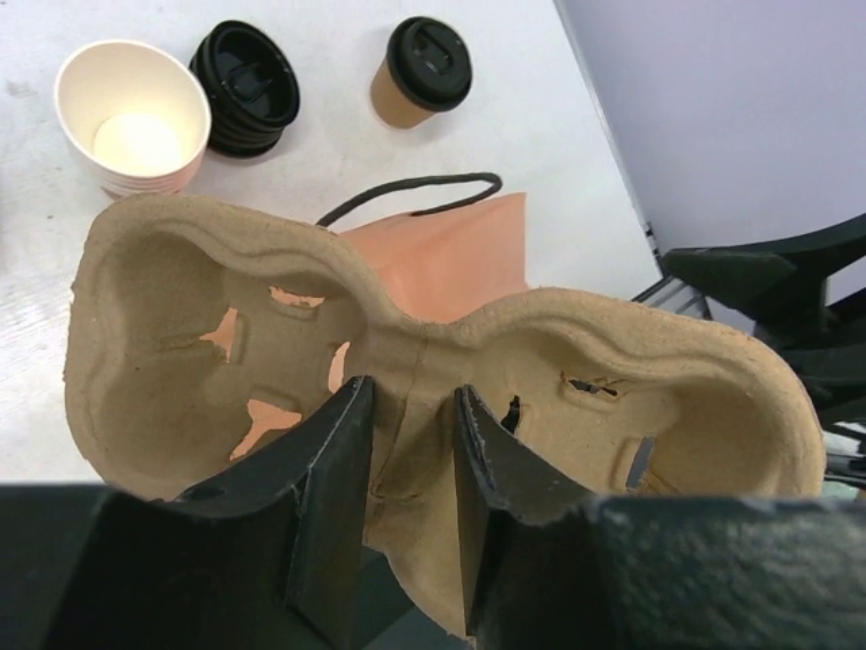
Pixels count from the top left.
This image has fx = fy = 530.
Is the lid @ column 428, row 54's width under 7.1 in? Yes.
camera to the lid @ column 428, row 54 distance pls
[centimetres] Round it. 49 cm.
